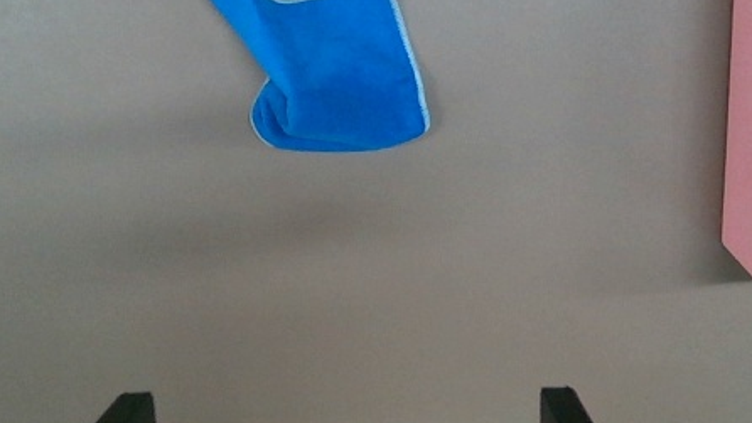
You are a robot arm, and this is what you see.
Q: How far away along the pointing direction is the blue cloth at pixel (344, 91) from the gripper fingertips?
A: about 16 in
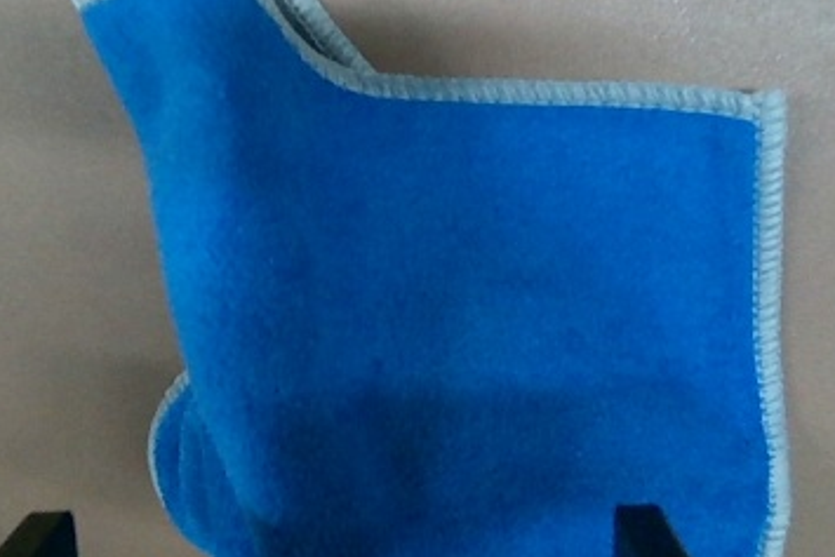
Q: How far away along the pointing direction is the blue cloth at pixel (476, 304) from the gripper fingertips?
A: about 2 in
